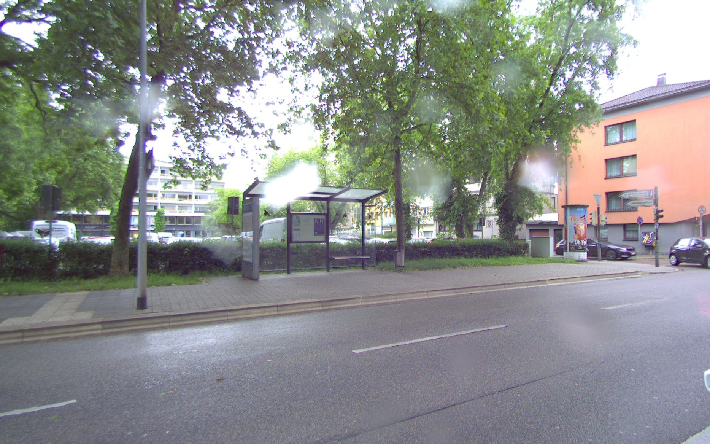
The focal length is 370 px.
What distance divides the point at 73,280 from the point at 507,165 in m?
20.5

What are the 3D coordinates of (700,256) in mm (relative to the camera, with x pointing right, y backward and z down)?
(16969, -18130, 1636)

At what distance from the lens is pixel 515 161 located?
66.1 feet

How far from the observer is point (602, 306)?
755 cm

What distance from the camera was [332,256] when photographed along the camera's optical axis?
43.7 feet

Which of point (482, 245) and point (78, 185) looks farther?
point (78, 185)

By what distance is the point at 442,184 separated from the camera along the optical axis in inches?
1097

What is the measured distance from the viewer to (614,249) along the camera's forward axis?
25035 millimetres

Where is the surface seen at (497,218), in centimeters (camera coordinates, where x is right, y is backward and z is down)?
(837, -2181, -21)

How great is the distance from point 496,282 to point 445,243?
7851 millimetres

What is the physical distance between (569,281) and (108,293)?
13.0m

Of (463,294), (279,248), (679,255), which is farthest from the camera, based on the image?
(679,255)

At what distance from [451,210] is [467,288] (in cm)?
1587

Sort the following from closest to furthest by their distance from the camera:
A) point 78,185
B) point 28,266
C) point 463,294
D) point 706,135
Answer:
1. point 463,294
2. point 28,266
3. point 706,135
4. point 78,185

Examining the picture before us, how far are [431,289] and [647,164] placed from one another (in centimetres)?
2963

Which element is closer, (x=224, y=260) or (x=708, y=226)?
(x=224, y=260)

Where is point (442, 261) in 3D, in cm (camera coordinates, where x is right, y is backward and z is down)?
(351, -1493, 152)

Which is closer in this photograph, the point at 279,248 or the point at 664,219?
the point at 279,248

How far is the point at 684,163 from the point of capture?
90.5 feet

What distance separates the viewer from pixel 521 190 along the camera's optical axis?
22.5 metres

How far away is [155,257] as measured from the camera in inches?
496

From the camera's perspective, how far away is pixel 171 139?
601 inches

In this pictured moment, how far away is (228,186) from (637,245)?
6594 cm
